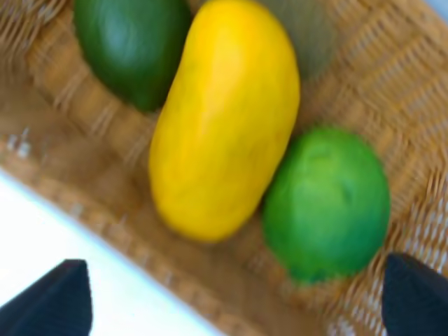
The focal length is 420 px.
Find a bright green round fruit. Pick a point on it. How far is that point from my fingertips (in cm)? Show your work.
Where the fingertips would meet: at (239, 279), depth ≈ 12.0 cm
Bright green round fruit: at (328, 203), depth ≈ 20.4 cm
Forward = object depth - fingertip depth = 20.4 - 12.0 = 8.4 cm
Right of the fingertips ≈ 4.6 cm
Down from the fingertips ≈ -1.5 cm
Straight-line distance = sqrt(forward^2 + right^2 + down^2) = sqrt(8.4^2 + 4.6^2 + (-1.5)^2) = 9.7 cm
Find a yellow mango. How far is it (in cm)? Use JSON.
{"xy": [224, 119], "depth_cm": 18.4}
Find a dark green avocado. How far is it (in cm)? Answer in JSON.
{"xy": [133, 45], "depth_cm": 19.4}
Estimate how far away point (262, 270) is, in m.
0.26
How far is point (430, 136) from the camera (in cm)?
26.6
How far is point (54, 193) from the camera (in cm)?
18.3
